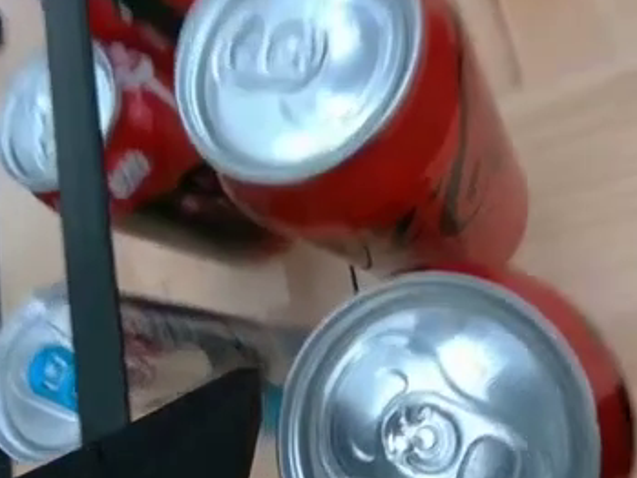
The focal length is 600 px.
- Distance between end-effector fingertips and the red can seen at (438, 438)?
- 1.5 centimetres
